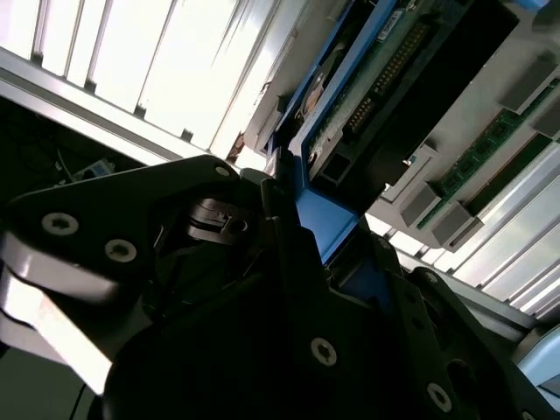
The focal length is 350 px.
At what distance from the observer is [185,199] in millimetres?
96

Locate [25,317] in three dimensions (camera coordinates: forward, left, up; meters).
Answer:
(0.068, 0.050, -0.022)

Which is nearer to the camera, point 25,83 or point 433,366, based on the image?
point 433,366

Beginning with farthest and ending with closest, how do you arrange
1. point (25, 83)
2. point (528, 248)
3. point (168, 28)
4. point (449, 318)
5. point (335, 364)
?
point (528, 248) > point (25, 83) > point (168, 28) > point (449, 318) > point (335, 364)

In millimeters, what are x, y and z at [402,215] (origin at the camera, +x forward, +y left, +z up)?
(293, -104, -6)

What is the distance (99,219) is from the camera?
73 mm

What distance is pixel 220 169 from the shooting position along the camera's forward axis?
113mm

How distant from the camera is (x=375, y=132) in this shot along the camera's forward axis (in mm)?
114

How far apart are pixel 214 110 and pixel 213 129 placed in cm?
1.5

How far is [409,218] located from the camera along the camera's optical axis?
0.282 m

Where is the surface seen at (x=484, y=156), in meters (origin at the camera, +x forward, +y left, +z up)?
(0.247, -0.148, 0.038)

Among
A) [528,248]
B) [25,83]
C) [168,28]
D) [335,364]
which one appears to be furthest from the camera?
[528,248]

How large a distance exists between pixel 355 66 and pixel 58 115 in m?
0.245

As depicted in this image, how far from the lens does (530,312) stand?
0.362 meters

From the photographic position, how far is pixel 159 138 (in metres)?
0.280

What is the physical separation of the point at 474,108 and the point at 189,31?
0.699ft

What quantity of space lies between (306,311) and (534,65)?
0.263 m

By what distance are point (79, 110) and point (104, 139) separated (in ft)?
0.091

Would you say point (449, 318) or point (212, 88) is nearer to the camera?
point (449, 318)

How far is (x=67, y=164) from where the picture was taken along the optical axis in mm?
1175

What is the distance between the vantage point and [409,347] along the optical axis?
0.076 meters

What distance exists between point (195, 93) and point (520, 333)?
0.416m

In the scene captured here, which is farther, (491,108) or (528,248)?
(528,248)
